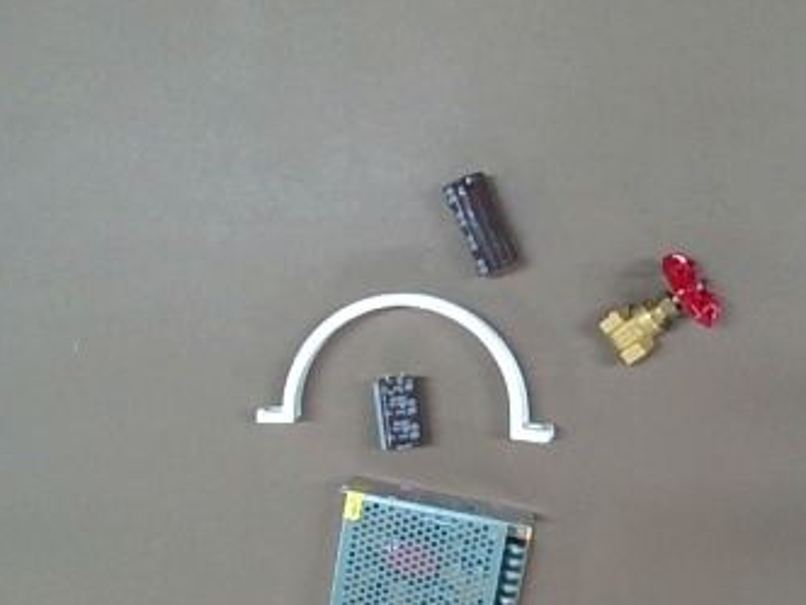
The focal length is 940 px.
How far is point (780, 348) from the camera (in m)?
0.626
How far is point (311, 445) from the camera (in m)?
0.657
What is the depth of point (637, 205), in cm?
61.5
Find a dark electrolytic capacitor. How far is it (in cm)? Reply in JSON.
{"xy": [486, 224], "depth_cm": 59.8}
